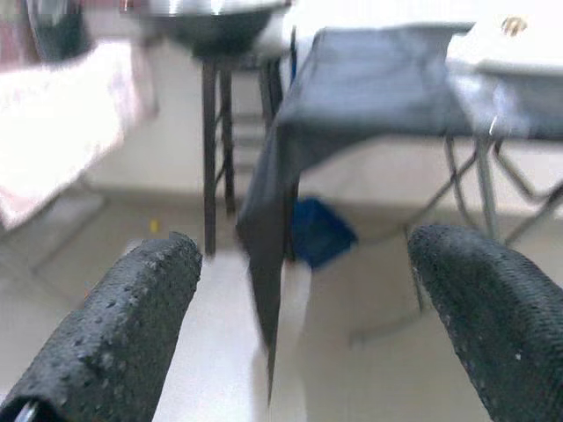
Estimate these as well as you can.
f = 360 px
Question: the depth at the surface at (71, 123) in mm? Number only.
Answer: 720

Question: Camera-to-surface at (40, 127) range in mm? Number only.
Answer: 650

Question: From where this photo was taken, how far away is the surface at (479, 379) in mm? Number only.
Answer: 74

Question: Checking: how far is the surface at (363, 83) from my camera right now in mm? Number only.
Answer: 524

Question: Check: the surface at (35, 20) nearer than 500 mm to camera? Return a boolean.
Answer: false

